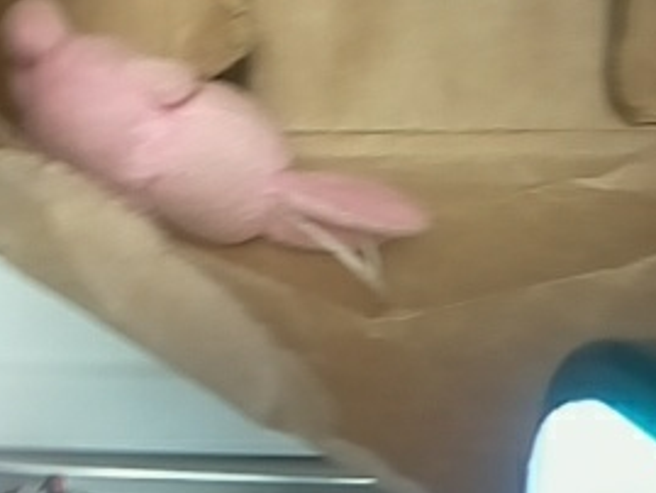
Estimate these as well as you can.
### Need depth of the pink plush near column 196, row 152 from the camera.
Roughly 6.9 inches from the viewpoint.

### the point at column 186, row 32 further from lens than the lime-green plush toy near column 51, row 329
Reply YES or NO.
No lime-green plush toy in view, so I can't say.

